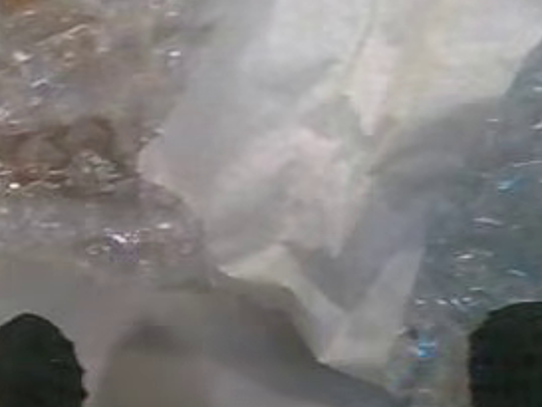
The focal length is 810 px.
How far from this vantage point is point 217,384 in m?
0.131

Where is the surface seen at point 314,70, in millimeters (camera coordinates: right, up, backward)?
(5, 16, -104)

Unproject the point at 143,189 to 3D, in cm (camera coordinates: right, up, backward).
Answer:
(-1.8, 0.2, -11.2)

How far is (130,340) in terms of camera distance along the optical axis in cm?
14.1

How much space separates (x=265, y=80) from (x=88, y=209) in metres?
0.033

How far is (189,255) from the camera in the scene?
11.0 cm

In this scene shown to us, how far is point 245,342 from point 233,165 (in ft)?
0.138

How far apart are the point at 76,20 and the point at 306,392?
66 millimetres

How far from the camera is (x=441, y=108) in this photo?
0.100m

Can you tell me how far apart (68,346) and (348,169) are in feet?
0.135

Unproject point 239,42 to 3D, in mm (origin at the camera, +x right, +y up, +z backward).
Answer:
(-4, 20, -107)

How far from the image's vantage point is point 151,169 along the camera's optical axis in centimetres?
10.6

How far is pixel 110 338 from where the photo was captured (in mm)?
143

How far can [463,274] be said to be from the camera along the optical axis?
11.2 centimetres

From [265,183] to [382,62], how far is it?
21 millimetres

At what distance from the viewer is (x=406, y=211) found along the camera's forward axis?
0.340 ft

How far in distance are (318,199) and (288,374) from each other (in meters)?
0.039

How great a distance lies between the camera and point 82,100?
0.118 meters
